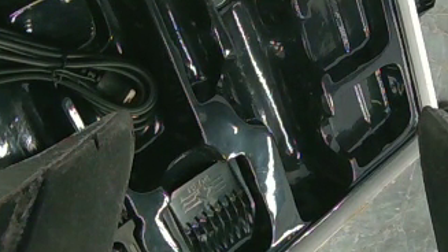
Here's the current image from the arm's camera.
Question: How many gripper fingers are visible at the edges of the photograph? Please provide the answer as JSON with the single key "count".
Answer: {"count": 2}

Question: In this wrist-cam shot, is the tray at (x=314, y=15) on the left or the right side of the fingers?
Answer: right

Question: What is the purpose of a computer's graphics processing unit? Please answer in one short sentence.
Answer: It performs many calculations in parallel, chiefly to render images and video.

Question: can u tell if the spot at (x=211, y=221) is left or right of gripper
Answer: left

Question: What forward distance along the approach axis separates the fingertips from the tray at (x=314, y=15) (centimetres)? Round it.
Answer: 13

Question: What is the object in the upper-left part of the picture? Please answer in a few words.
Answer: A coiled black cable.

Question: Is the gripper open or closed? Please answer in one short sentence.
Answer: The gripper is open.

